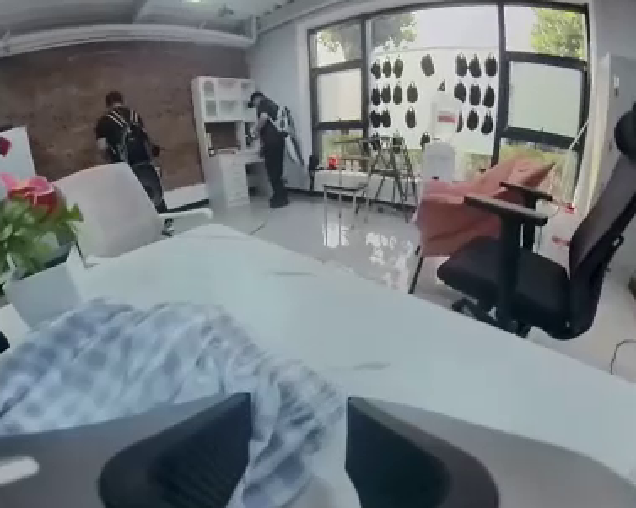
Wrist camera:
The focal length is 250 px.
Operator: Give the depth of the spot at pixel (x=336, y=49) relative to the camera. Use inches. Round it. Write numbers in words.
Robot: One hundred twenty-two inches
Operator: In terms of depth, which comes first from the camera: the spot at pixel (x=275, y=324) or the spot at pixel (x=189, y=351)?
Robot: The spot at pixel (x=189, y=351)
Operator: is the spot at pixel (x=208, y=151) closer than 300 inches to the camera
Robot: Yes
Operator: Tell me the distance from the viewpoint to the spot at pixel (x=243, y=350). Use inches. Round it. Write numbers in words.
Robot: Six inches
